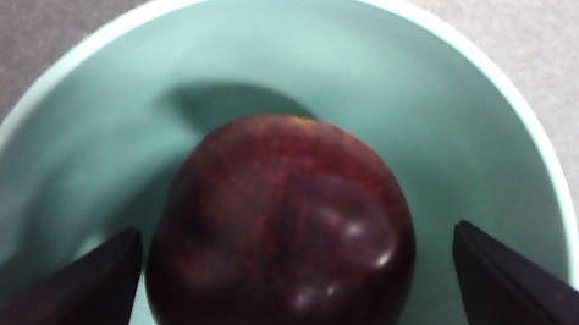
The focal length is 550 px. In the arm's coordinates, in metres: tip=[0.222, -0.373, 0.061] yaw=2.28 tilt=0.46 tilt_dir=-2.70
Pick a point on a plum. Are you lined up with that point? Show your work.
Plum: at (281, 262)
Where the gripper would land: (304, 240)
Gap right in the image ≈ -0.007 m
Gap up in the image ≈ -0.001 m
Image right, in the arm's axes = (cos(yaw), sin(yaw)) = (cos(2.28), sin(2.28)) = (-0.651, 0.759)
Image up, in the arm's axes = (-sin(yaw), cos(yaw)) = (-0.759, -0.651)
Move = gap right × image right + gap up × image up = -0.007 × (-0.651, 0.759) + (-0.001) × (-0.759, -0.651) = (0.005, -0.005) m
Goal = tip + move = (0.222, -0.373) + (0.005, -0.005) = (0.227, -0.378) m
Distance to move = √(0.005² + (-0.005)²) = 0.007 m
Lined up (within 0.02 m)? 0.007 < 0.02, so yes
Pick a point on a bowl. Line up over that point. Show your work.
Bowl: at (77, 166)
Where the gripper would land: (304, 240)
Gap right in the image ≈ -0.050 m
Gap up in the image ≈ 0.017 m
Image right, in the arm's axes = (cos(yaw), sin(yaw)) = (cos(2.28), sin(2.28)) = (-0.651, 0.759)
Image up, in the arm's axes = (-sin(yaw), cos(yaw)) = (-0.759, -0.651)
Move = gap right × image right + gap up × image up = -0.050 × (-0.651, 0.759) + 0.017 × (-0.759, -0.651) = (0.020, -0.049) m
Goal = tip + move = (0.222, -0.373) + (0.020, -0.049) = (0.242, -0.422) m
Distance to move = √(0.020² + (-0.049)²) = 0.053 m
Lined up to begin with (within 0.02 m)? 0.053 ≥ 0.02, so no
